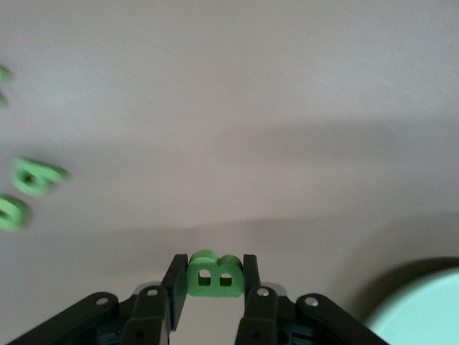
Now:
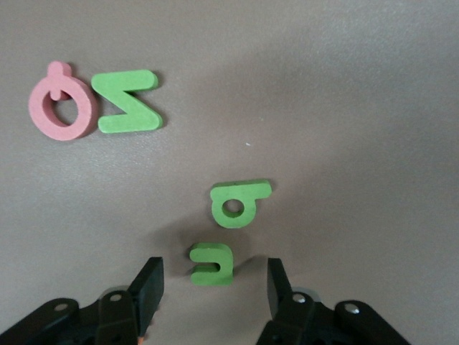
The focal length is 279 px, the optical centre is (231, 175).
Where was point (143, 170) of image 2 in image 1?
out of view
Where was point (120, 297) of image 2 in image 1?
on the gripper
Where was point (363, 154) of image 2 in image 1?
[130, 175]
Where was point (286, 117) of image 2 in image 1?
[84, 131]
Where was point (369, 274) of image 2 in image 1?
[116, 258]
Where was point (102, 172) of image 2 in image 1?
out of view
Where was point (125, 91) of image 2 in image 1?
out of view
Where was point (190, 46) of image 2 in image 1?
[30, 58]
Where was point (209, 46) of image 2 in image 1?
[43, 64]
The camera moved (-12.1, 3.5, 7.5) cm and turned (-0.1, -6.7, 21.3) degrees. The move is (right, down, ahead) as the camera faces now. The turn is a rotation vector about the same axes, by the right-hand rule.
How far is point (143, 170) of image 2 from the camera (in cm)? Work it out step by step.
Same point in image 1: out of view, so can't triangulate
Depth by eye ≈ 15.5 cm
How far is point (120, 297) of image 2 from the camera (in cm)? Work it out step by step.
Same point in image 1: it moves with the camera, so can't triangulate
Depth by eye ≈ 11.2 cm
